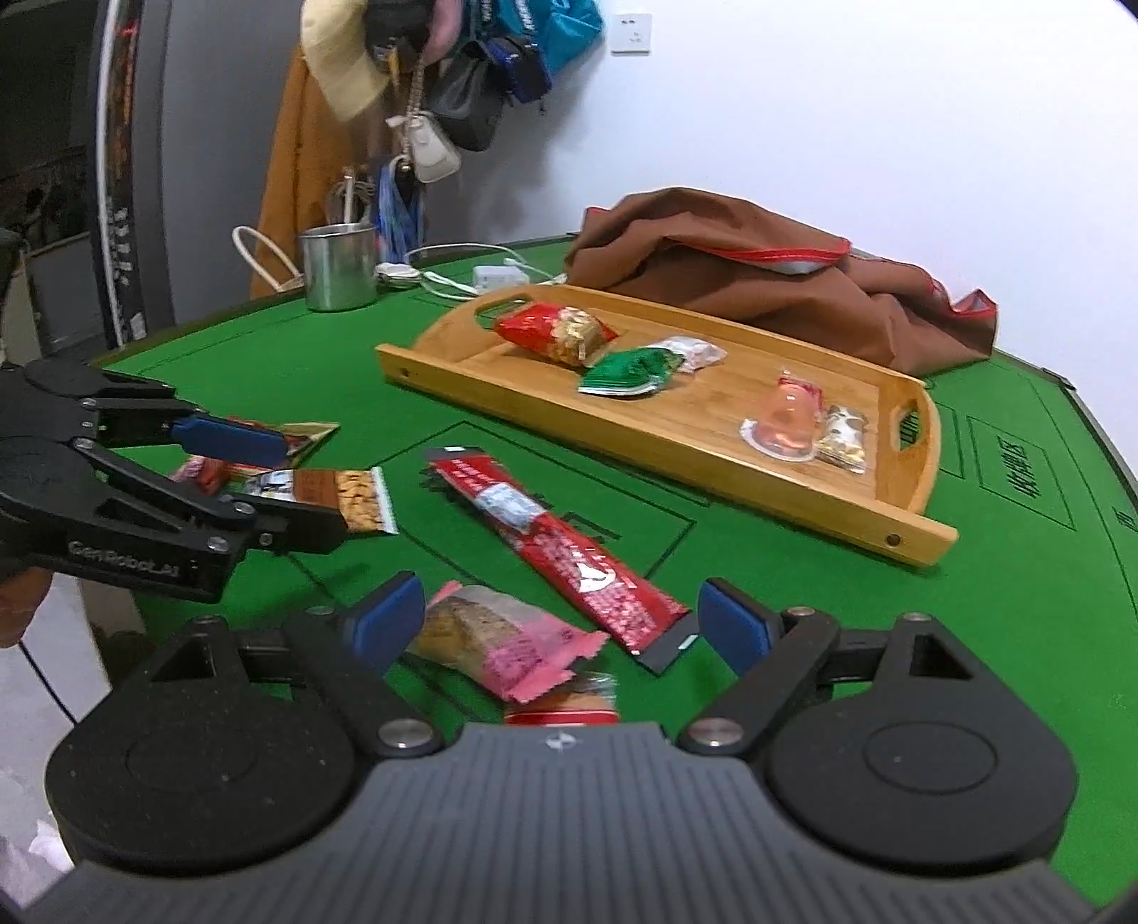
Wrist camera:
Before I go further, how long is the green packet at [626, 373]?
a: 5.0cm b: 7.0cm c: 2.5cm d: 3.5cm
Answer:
b
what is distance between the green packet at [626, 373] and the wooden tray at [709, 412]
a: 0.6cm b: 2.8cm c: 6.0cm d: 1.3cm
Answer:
c
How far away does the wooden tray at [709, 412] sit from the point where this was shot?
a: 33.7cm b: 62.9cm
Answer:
a
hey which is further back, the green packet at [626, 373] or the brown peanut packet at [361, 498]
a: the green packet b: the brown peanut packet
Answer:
a
